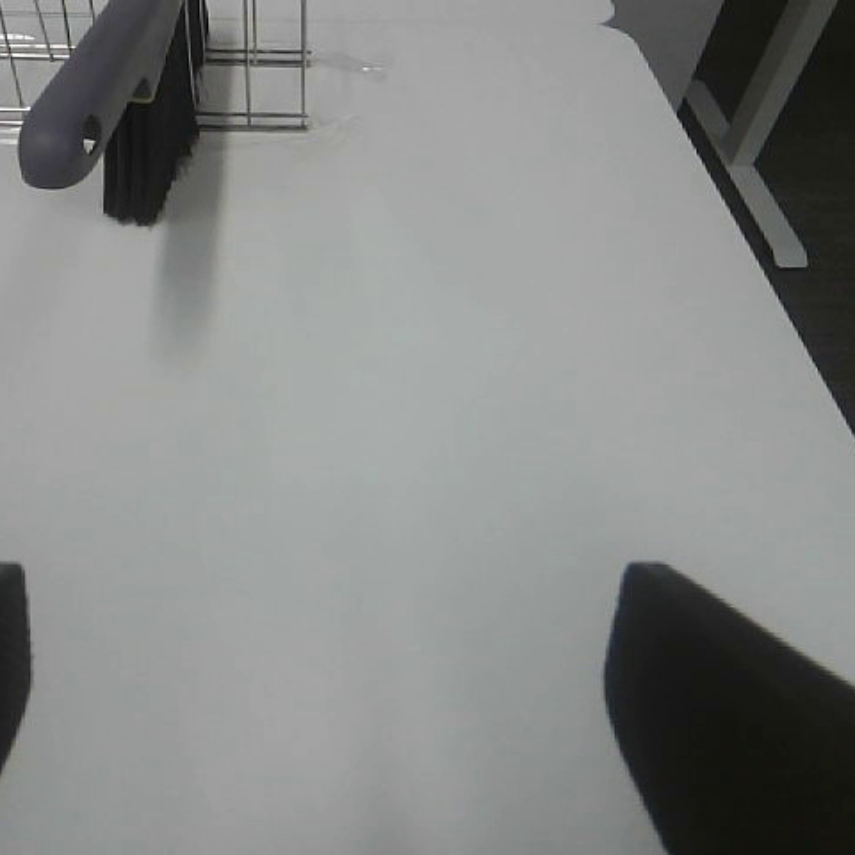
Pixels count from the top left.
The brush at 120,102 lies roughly 32 centimeters from the fingertips.
